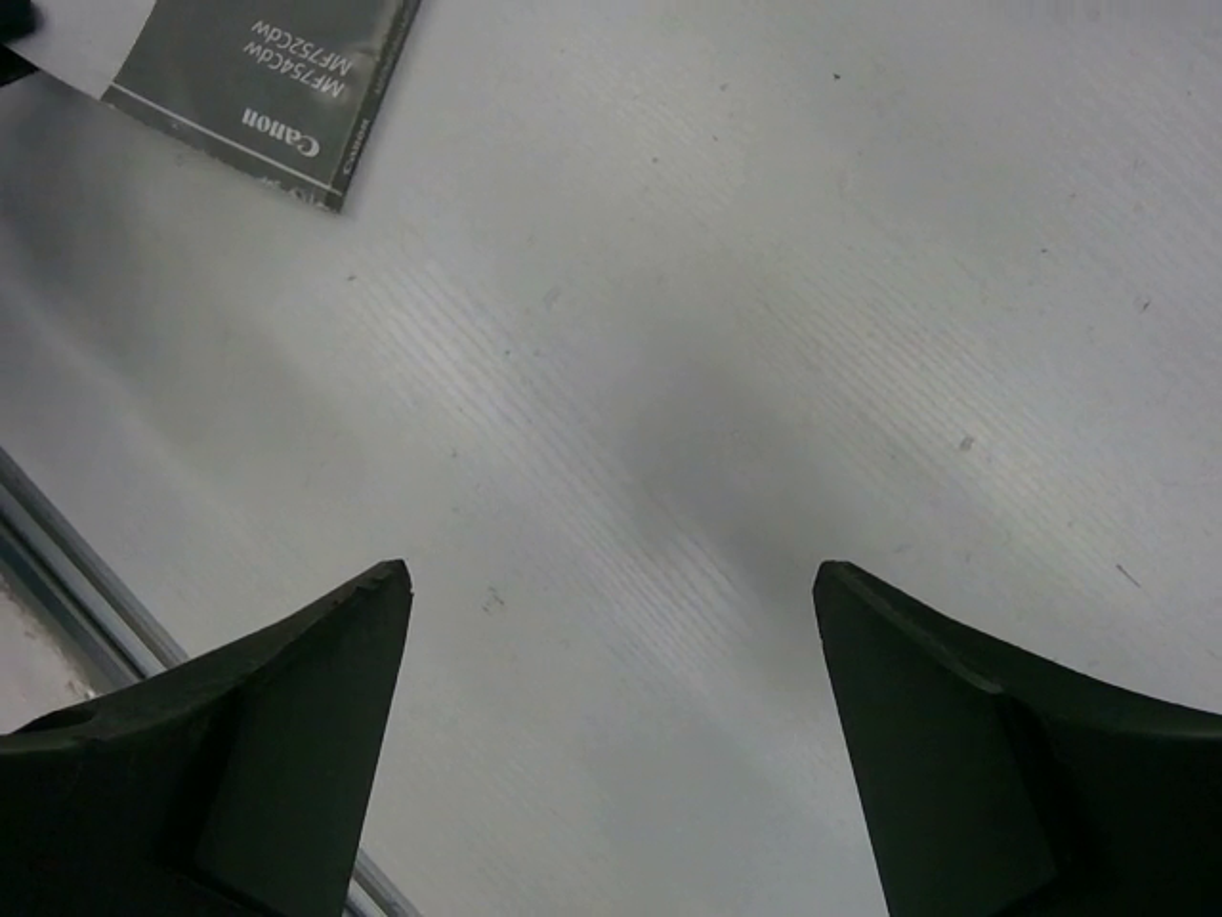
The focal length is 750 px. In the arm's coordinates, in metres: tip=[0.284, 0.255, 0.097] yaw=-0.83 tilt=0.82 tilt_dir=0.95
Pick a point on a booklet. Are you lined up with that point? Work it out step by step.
Booklet: at (270, 85)
Spot straight below the gripper: (683, 518)
Offset right in the picture ≈ -0.149 m
Offset up in the picture ≈ 0.156 m
Picture right, in the arm's axes = (cos(yaw), sin(yaw)) = (cos(-0.83), sin(-0.83)) = (0.675, -0.738)
Picture up, in the arm's axes = (-sin(yaw), cos(yaw)) = (0.738, 0.675)
Move = offset right × picture right + offset up × picture up = -0.149 × (0.675, -0.738) + 0.156 × (0.738, 0.675) = (0.015, 0.215) m
Goal = tip + move = (0.284, 0.255) + (0.015, 0.215) = (0.299, 0.470) m
Length of the move = √(0.015² + 0.215²) = 0.216 m
Lined up (within 0.02 m)? 0.216 ≥ 0.02, so no
